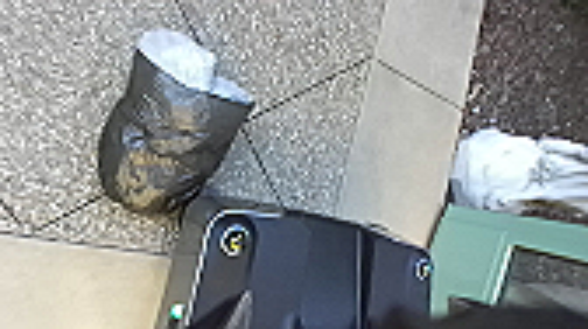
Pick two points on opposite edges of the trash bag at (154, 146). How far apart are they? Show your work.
True size ≈ 37.8 cm
Endpoints: (123, 201), (208, 52)
Apparent size = √((208 - 123)² + (201 - 52)²) = 172 px
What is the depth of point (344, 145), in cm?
110.4
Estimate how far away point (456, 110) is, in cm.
144.1
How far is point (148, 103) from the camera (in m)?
0.63
